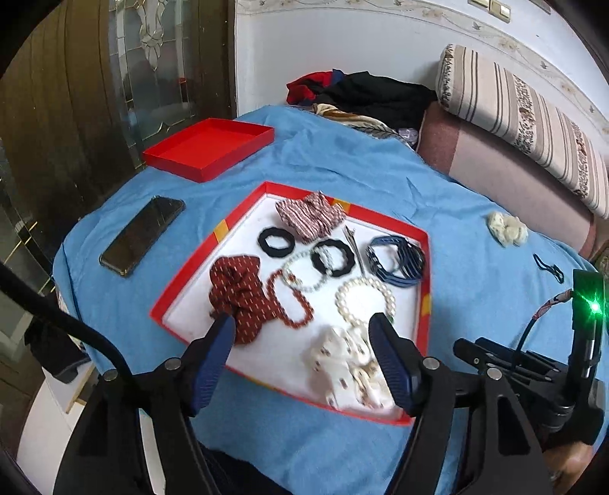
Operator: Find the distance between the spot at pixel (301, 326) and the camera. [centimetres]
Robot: It's 22.4 centimetres away.
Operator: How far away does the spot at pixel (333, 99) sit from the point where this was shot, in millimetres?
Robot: Approximately 640 millimetres.
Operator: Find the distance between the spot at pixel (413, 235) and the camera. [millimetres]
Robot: The depth is 319 millimetres.
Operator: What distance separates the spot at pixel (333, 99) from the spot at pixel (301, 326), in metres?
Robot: ~0.720 metres
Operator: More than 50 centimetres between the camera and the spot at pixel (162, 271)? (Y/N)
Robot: N
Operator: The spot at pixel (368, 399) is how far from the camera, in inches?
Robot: Estimated at 6.6 inches.
